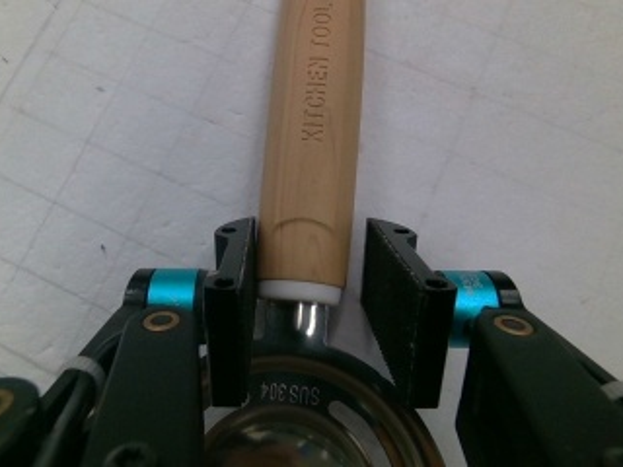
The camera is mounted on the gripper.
The picture puts the point at (549,337) at a depth of 6.6 cm.
The picture puts the point at (39,288) at a depth of 10.2 cm.
The picture puts the point at (51,63) at a depth of 11.5 cm.
